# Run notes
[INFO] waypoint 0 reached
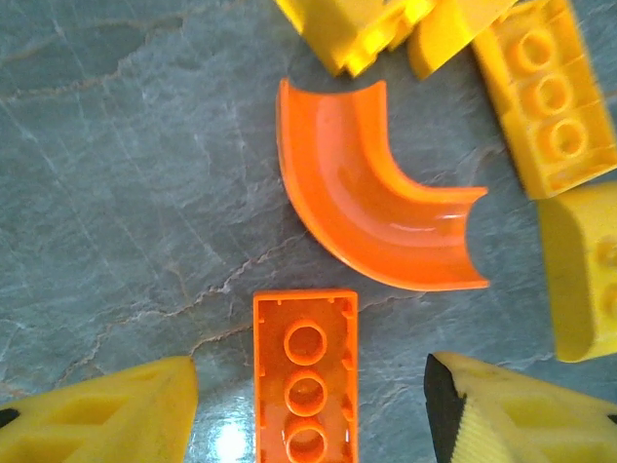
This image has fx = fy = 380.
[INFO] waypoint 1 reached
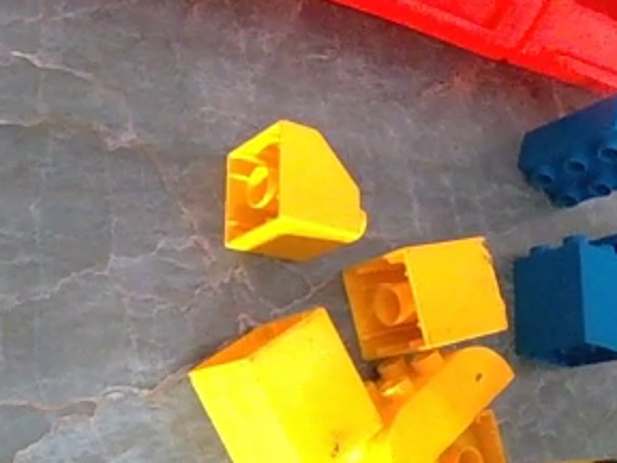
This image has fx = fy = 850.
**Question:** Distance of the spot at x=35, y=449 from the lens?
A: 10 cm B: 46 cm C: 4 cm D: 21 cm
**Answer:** D

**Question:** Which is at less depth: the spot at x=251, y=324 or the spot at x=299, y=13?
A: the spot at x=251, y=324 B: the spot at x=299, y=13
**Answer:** A

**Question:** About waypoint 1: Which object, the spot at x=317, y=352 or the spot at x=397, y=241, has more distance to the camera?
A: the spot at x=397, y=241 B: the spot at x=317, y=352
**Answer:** A

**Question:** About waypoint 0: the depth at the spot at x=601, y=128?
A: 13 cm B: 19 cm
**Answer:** A

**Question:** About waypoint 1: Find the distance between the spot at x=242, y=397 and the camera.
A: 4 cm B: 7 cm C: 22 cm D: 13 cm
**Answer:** C

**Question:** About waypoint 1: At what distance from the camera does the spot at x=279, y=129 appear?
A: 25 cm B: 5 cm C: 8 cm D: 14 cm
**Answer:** A

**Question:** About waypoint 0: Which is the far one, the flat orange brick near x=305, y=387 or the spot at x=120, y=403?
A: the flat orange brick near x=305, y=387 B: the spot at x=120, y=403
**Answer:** A

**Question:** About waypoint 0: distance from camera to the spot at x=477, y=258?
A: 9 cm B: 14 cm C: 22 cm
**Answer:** B

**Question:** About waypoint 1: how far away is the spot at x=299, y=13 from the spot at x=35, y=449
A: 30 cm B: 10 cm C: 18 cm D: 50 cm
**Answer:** C

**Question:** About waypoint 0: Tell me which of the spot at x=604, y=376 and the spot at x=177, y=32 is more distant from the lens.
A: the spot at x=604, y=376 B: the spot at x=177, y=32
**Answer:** A

